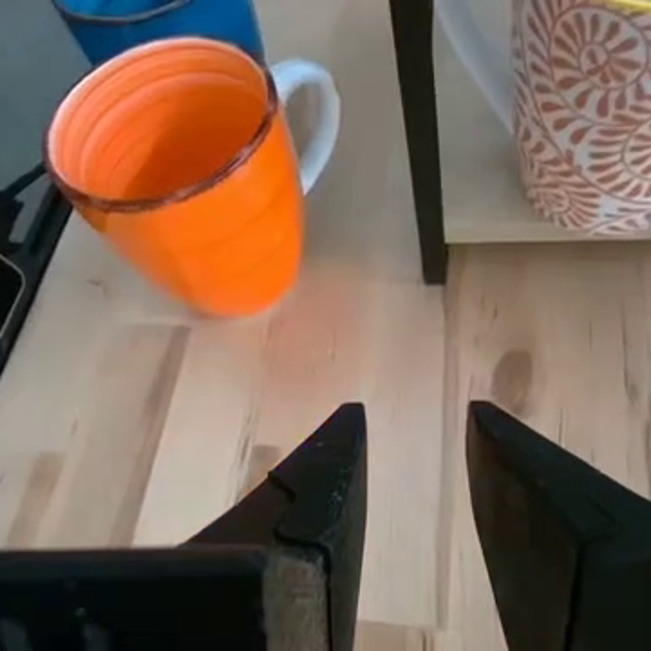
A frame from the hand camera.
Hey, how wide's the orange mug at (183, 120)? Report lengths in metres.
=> Maybe 0.099 m.
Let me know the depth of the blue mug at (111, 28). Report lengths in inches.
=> Depth: 10.0 in.
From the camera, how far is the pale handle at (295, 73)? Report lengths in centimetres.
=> It's roughly 24.5 cm from the lens.
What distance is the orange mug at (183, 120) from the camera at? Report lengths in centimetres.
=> About 25.7 cm from the camera.
